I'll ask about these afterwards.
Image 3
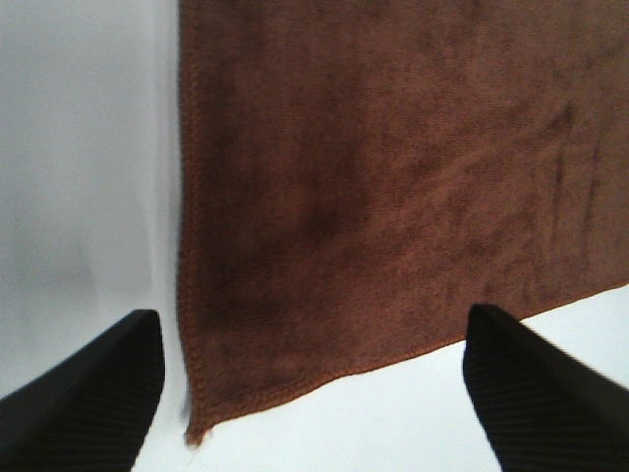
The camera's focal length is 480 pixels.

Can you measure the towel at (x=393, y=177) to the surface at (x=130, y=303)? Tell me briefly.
It comes to 100mm.

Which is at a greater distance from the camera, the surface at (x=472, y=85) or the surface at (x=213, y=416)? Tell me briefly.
The surface at (x=472, y=85) is the more distant one.

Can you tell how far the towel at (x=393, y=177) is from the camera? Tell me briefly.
Approximately 180mm.

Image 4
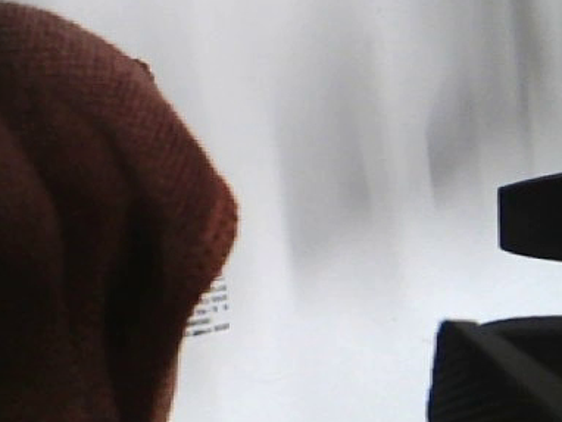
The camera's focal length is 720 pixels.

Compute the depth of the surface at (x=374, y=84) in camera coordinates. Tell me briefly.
The camera is 249mm from the surface at (x=374, y=84).

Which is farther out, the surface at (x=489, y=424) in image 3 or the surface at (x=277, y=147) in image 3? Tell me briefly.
The surface at (x=277, y=147) in image 3, by depth.

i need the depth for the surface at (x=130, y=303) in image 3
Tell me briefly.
The depth is 137mm.

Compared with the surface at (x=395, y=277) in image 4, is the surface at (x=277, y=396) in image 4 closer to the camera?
Yes

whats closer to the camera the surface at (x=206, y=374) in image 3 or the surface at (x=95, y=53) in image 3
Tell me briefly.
Looks like the surface at (x=95, y=53) in image 3.

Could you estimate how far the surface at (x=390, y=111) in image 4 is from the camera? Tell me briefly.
I'd estimate 255mm.

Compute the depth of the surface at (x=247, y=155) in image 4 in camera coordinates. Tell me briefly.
It's about 213mm away.

